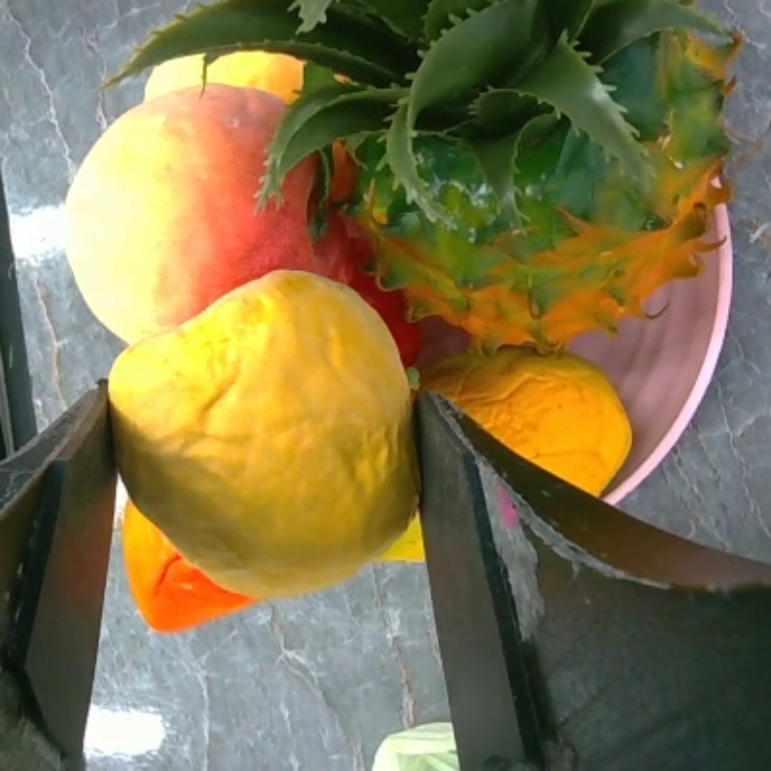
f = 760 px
For the wrinkled yellow fruit versus the pineapple, the deeper object is the pineapple.
The real-world width of the wrinkled yellow fruit is close to 5.4 cm.
